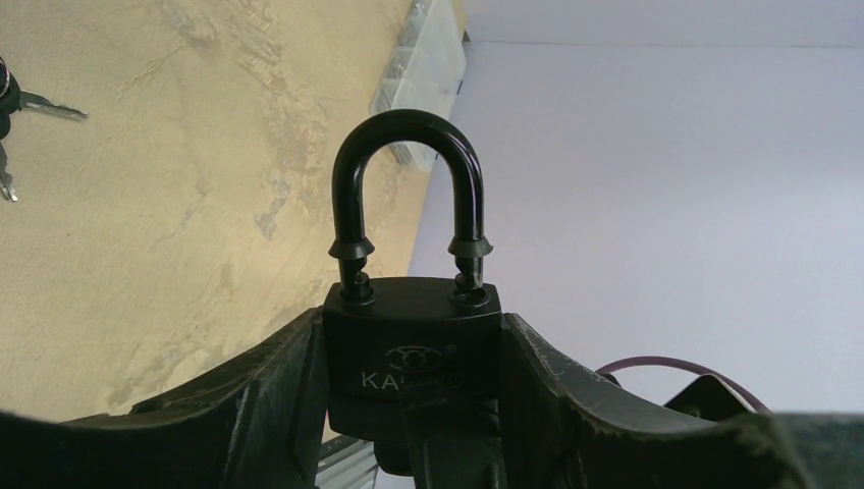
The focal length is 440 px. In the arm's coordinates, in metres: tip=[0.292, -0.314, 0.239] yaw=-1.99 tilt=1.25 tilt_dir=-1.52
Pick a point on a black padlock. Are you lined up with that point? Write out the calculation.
Black padlock: at (412, 326)
Spot straight below the gripper: left of the picture
Error right in the picture ≈ -0.022 m (measured parallel to the ground, though from here the point appears right of the landing spot)
Error up in the picture ≈ 0.013 m
Picture right, in the arm's axes = (cos(yaw), sin(yaw)) = (cos(-1.99), sin(-1.99)) = (-0.407, -0.913)
Picture up, in the arm's axes = (-sin(yaw), cos(yaw)) = (0.913, -0.407)
Move = error right * picture right + error up * picture up = -0.022 * (-0.407, -0.913) + 0.013 * (0.913, -0.407) = (0.021, 0.015) m
New position = tip + move = (0.292, -0.314) + (0.021, 0.015) = (0.313, -0.299) m
Distance to move = sqrt(0.021^2 + 0.015^2) = 0.026 m
Lined up (within 0.02 m)? 0.026 >= 0.02, so no
